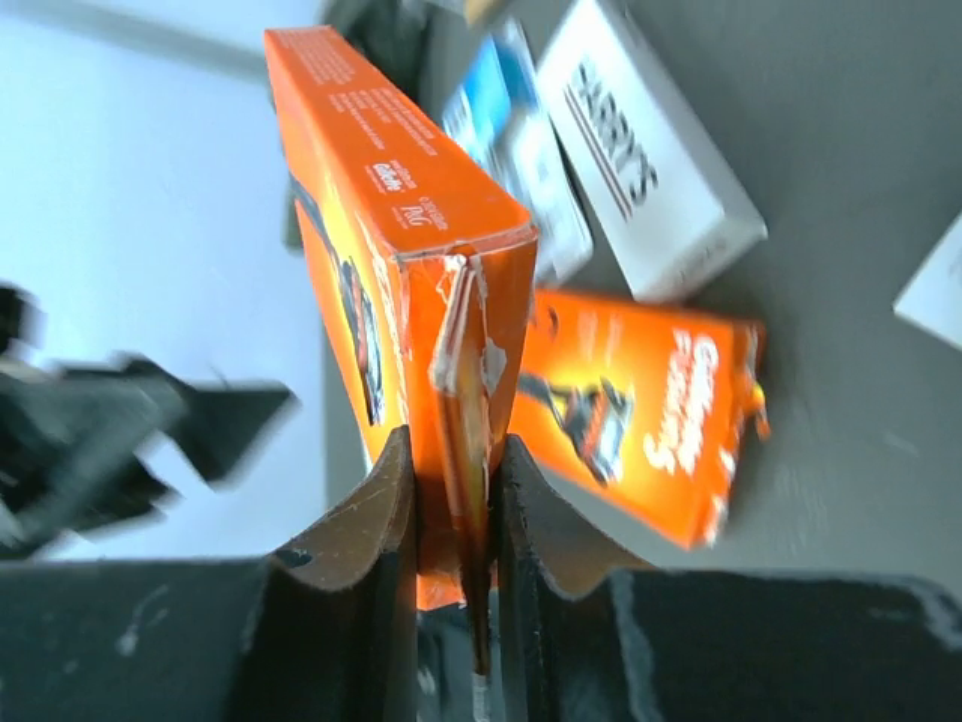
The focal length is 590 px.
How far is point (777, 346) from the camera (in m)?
0.248
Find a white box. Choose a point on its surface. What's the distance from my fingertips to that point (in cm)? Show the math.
Where the fingertips would meet: pixel (466, 446), depth ≈ 14.9 cm
White box: pixel (677, 214), depth ≈ 25.3 cm
Forward = object depth - fingertip depth = 25.3 - 14.9 = 10.4 cm
Right of the fingertips ≈ 8.8 cm
Down from the fingertips ≈ -8.5 cm
Total distance = sqrt(forward^2 + right^2 + down^2) = sqrt(10.4^2 + 8.8^2 + (-8.5)^2) = 16.1 cm
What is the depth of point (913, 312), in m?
0.174
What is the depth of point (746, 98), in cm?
26.3
